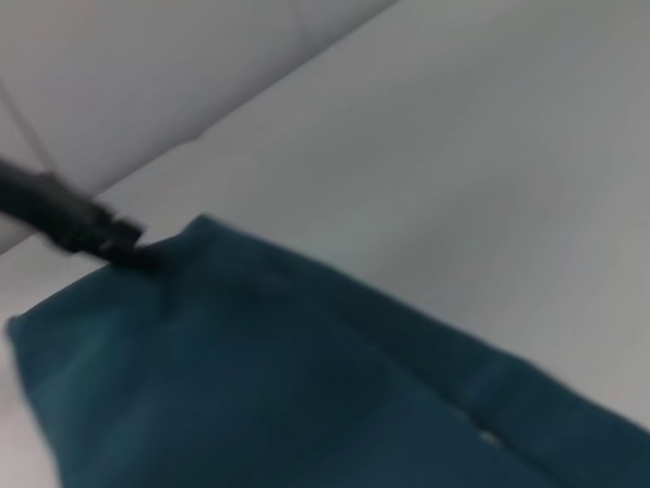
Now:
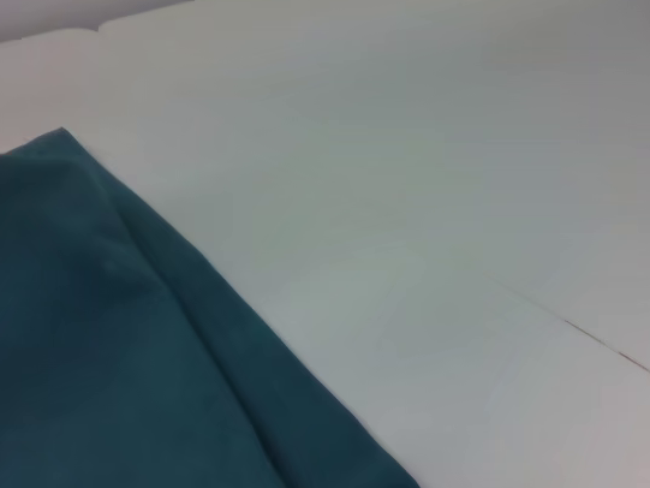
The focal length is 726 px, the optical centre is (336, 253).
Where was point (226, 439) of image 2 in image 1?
[374, 380]
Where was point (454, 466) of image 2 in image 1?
[548, 349]
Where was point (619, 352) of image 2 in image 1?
out of view
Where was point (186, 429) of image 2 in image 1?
[345, 382]
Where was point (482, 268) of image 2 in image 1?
[540, 210]
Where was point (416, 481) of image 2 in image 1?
[521, 367]
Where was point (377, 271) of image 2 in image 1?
[457, 238]
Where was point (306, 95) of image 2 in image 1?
[367, 131]
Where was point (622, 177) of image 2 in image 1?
[645, 103]
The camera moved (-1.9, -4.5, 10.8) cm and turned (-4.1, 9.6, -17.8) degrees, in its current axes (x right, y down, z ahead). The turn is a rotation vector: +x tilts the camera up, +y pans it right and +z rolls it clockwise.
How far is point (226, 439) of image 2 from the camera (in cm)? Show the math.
In image 1: (374, 380)
Lens distortion: small
Corrected for the turn = (374, 380) rotated by (4.1, -9.6, 17.8) degrees = (221, 315)
Shift in y = 315 - 439 = -124 px
Pixels from centre = 315 - 253 = 62 px
Depth = (focal length × move down - pixels from centre × move ahead) / shift = (726 × (-4.5) - 62 × 10.8) / (-124) = (-3267 - 669.6) / (-124) = -3936.6 / (-124) = 31.7 cm
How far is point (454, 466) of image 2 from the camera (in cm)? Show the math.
In image 1: (548, 349)
Lens distortion: small
Corrected for the turn = (548, 349) rotated by (4.1, -9.6, 17.8) degrees = (392, 335)
Shift in y = 335 - 466 = -131 px
Pixels from centre = 335 - 253 = 82 px
Depth = (focal length × move down - pixels from centre × move ahead) / shift = (726 × (-4.5) - 82 × 10.8) / (-131) = (-3267 - 885.6) / (-131) = -4152.6 / (-131) = 31.7 cm
